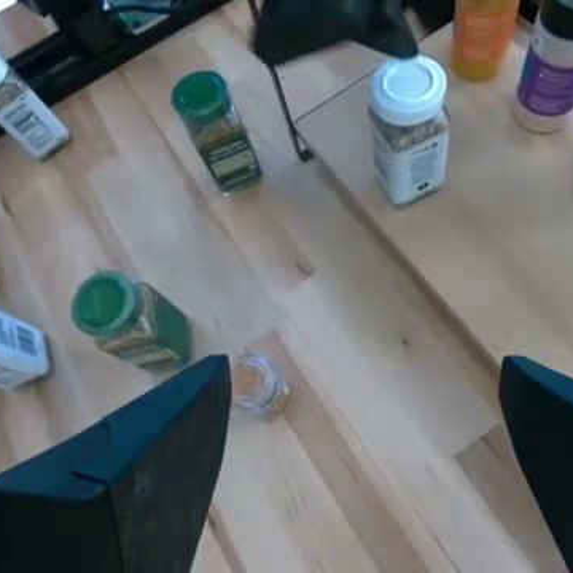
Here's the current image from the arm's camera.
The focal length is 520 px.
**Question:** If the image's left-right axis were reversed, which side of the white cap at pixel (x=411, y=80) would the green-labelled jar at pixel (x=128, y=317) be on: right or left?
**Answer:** right

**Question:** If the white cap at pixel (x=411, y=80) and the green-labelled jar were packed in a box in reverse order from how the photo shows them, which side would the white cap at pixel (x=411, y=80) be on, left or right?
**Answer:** left

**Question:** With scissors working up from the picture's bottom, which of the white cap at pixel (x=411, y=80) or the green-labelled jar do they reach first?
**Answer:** the green-labelled jar

